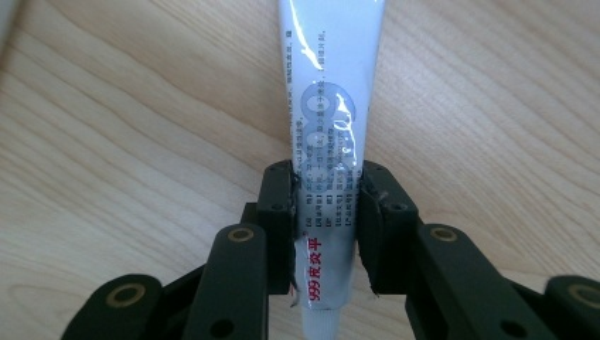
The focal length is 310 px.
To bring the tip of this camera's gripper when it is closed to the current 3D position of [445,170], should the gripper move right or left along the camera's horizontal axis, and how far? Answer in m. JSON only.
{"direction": "right", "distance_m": 0.046}

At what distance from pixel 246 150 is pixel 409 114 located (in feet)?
0.20

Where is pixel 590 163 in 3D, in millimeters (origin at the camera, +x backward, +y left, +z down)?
(-116, -110, -2)

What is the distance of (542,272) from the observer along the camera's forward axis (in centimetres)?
12.8

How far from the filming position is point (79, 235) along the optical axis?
121 mm

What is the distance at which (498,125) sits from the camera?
0.11m

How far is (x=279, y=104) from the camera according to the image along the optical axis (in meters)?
0.11

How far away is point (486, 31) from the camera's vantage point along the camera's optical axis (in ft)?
0.34

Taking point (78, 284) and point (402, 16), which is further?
point (78, 284)

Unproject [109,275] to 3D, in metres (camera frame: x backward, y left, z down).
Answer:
(-0.126, 0.078, 0.044)

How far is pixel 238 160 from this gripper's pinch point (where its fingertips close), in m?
0.03

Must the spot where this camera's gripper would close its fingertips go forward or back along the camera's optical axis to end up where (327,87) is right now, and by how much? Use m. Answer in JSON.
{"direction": "back", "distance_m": 0.037}

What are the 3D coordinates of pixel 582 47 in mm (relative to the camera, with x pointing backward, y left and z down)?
(-104, -96, -42)

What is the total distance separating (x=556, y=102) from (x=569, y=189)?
0.04 metres

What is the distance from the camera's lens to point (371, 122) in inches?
4.34

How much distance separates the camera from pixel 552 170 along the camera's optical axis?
116 mm

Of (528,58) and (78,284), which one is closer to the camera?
(528,58)

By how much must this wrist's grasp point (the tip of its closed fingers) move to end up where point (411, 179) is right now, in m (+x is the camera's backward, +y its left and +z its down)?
(-0.004, -0.033, -0.003)

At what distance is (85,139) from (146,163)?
2.3cm

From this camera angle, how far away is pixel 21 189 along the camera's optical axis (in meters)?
0.12

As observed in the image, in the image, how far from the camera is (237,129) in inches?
4.34

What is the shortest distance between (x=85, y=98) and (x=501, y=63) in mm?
145

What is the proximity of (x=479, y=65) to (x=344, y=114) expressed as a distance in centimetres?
6.2

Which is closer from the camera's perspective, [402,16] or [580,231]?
[402,16]

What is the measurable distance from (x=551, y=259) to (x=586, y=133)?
0.05m
